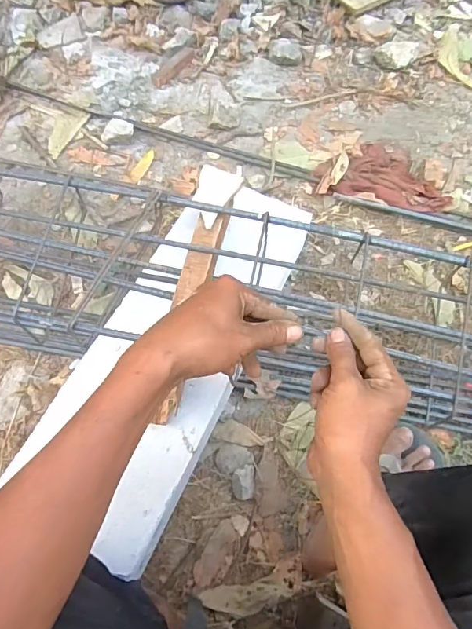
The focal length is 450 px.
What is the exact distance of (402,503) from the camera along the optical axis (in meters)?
0.506

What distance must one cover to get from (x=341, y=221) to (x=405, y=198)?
0.137 meters

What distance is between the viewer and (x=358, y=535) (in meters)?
0.321

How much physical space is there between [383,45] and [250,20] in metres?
0.348

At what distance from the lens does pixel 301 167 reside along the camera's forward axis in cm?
94.2

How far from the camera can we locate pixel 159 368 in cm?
31.6

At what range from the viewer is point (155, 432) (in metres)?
0.593

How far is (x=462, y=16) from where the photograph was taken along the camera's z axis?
1183mm

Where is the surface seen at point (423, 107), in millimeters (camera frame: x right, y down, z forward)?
(445, -490, 1043)

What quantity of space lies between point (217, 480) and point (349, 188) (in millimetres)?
607

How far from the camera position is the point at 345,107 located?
1.036m

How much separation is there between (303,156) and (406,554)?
832 mm

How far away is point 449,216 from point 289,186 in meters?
0.334

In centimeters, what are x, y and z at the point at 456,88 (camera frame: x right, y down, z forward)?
(54.0, -55.3, 107.3)

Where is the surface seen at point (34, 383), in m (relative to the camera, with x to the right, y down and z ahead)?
(-0.318, 0.109, 0.711)

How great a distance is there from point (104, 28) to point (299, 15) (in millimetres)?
510

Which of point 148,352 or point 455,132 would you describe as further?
point 455,132

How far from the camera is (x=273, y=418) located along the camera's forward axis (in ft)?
2.428

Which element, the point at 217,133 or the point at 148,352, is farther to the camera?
the point at 217,133

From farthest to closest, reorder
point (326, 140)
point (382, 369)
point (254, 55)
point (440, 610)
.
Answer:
point (254, 55)
point (326, 140)
point (382, 369)
point (440, 610)

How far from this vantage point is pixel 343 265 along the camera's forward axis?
33.11 inches

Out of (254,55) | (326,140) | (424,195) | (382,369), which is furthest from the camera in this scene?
(254,55)

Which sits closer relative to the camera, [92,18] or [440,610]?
[440,610]
